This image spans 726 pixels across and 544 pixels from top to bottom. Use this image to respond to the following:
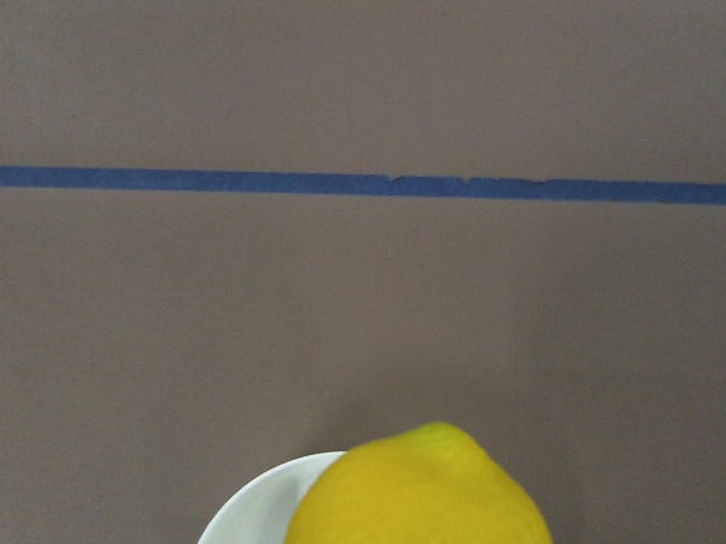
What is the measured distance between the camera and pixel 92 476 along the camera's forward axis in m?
0.258

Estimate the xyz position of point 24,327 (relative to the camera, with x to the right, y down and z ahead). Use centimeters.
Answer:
(-15.6, 2.5, 26.4)

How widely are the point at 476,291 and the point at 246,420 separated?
118 millimetres

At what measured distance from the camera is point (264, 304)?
26.0 cm

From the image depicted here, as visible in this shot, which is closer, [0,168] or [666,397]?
[666,397]

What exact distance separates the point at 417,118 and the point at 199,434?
6.85 inches

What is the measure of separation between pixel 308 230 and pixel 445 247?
6.3cm

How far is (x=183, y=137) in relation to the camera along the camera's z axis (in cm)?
26.7

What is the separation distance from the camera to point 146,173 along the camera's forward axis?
0.874 feet

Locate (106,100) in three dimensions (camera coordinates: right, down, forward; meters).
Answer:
(-0.120, -0.080, 0.270)

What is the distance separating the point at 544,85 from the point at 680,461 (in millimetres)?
176

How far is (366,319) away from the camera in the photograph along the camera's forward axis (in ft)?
0.844

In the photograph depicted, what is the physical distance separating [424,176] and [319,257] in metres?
0.060

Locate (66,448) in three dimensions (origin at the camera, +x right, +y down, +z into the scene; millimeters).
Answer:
(-135, 80, 260)

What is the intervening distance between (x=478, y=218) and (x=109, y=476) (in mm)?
203

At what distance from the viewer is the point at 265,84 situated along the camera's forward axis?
0.267 meters

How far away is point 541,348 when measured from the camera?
0.830ft

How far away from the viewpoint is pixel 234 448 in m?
0.256

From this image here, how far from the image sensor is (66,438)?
0.260 meters
